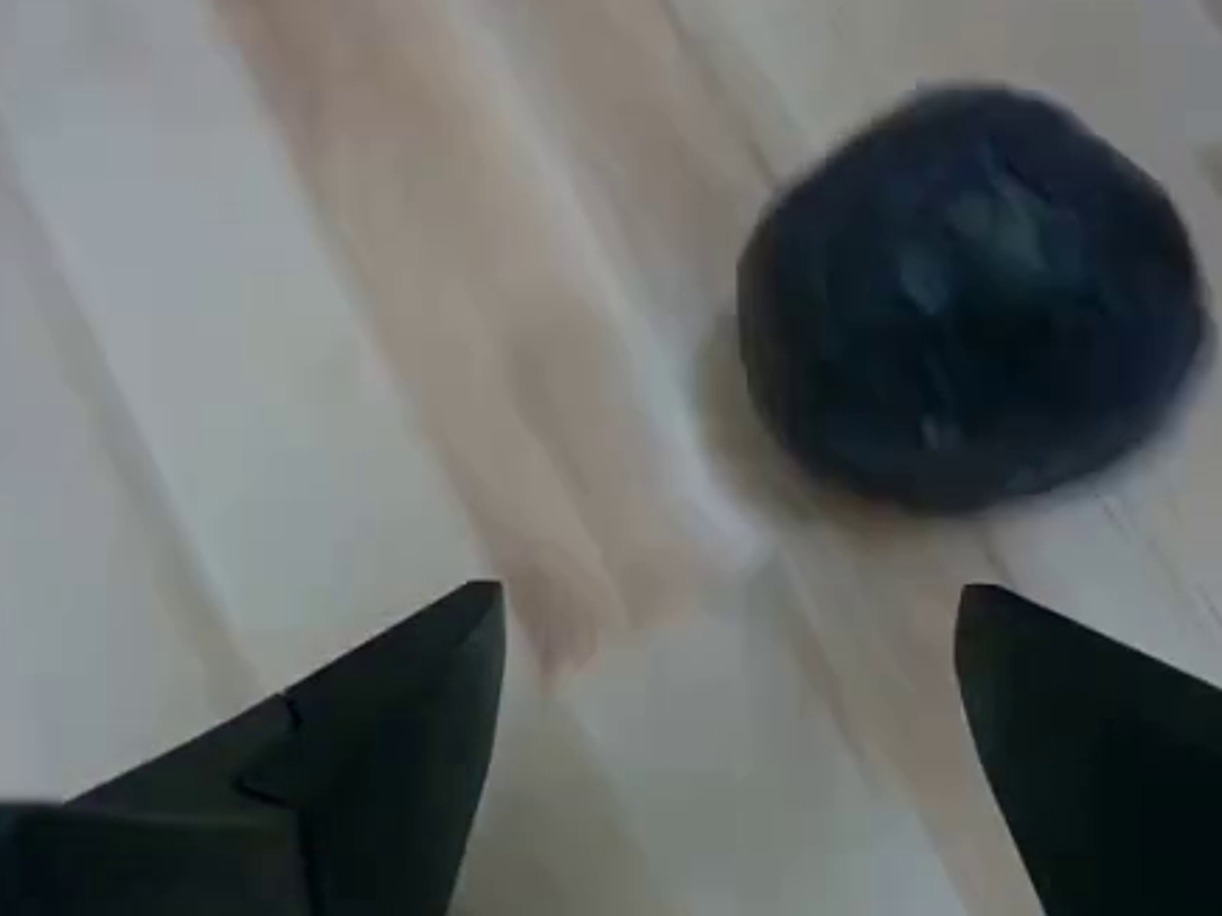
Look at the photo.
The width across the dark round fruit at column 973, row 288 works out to 5.8 cm.
